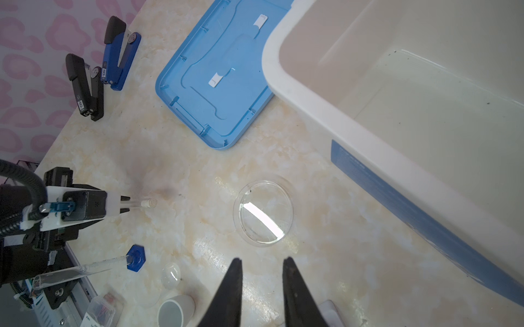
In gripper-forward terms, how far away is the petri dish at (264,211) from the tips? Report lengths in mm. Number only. 161
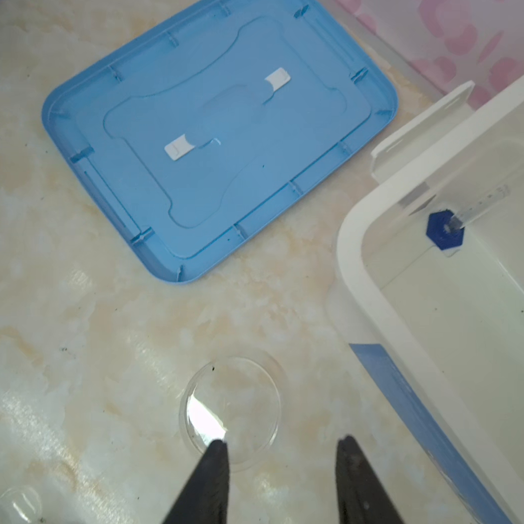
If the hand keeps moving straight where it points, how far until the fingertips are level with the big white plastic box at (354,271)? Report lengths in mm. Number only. 91
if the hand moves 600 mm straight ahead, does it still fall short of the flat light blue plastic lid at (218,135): no
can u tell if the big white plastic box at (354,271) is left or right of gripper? right
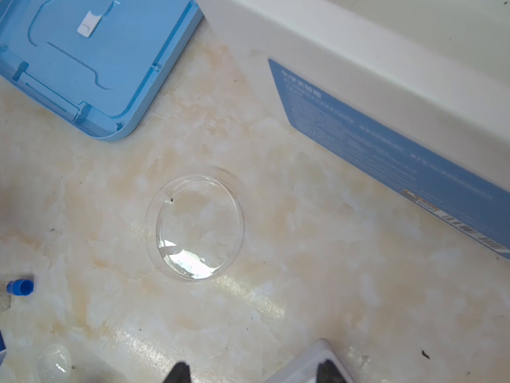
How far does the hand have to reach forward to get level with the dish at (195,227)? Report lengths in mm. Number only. 181
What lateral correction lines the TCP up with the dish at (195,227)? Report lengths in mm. left: 48
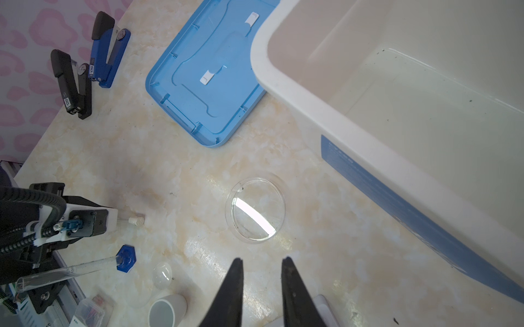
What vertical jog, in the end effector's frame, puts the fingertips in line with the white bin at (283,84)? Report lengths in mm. up: 77
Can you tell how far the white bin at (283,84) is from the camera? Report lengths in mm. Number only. 121
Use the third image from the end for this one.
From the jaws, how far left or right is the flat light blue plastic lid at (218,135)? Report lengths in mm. left: 63
